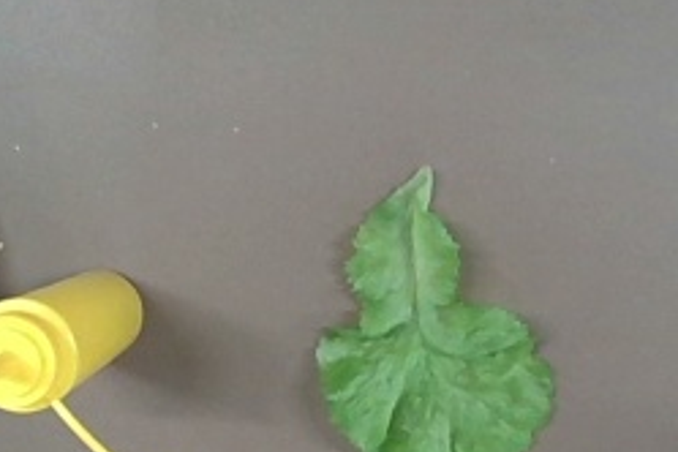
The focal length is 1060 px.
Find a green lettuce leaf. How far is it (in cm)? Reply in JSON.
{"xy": [426, 352], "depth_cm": 55.8}
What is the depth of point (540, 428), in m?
0.568
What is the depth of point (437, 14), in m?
0.542
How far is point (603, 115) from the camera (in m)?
0.547
